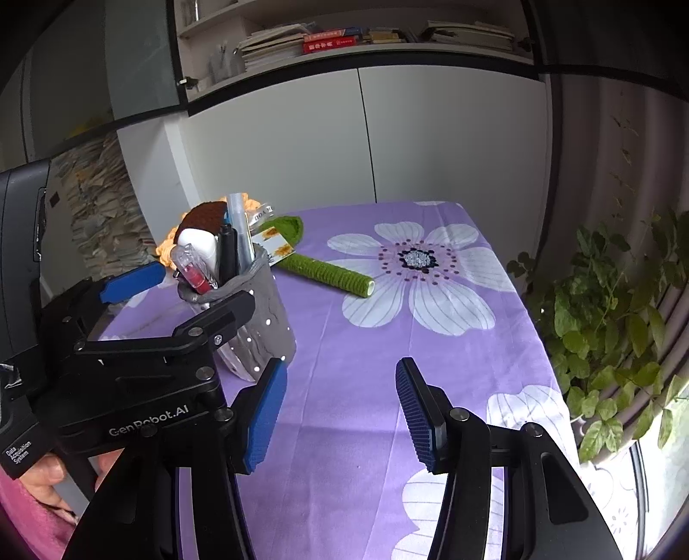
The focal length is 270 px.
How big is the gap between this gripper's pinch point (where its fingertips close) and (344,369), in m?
0.085

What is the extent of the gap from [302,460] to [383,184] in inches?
25.90

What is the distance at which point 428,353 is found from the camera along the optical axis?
20.9 centimetres

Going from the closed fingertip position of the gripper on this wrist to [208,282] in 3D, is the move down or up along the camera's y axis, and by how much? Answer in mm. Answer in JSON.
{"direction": "up", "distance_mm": 44}

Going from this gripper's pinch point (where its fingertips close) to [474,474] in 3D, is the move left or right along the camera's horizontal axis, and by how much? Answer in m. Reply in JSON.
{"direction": "right", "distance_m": 0.032}

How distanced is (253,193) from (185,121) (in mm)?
330

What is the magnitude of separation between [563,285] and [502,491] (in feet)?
1.313

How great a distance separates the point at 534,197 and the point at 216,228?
2.683 feet

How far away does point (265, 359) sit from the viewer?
198 mm

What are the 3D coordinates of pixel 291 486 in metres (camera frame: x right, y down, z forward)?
(-0.033, 0.125, 0.138)

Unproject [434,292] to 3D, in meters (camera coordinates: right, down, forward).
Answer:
(0.097, -0.002, 0.268)

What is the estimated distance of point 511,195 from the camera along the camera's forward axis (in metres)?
0.609

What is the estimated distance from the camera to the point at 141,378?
71mm

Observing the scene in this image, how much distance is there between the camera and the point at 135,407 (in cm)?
6.5

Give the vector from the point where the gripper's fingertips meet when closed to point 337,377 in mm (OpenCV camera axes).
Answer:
(-5, 30, 76)

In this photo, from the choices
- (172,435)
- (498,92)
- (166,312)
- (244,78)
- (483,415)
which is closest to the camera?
(172,435)

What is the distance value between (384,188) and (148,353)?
682mm

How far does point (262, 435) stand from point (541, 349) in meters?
0.229

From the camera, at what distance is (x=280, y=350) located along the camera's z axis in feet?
0.680

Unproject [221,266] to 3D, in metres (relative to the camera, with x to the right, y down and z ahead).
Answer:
(-0.076, -0.017, 0.154)

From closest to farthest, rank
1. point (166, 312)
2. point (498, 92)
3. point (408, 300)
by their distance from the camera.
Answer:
point (408, 300) < point (166, 312) < point (498, 92)

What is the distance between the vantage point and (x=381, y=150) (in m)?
0.597

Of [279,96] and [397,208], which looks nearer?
[397,208]

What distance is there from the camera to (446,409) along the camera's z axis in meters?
0.079

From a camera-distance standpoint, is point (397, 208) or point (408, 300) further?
point (397, 208)

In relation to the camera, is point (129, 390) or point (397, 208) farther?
point (397, 208)

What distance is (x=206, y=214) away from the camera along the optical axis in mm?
385
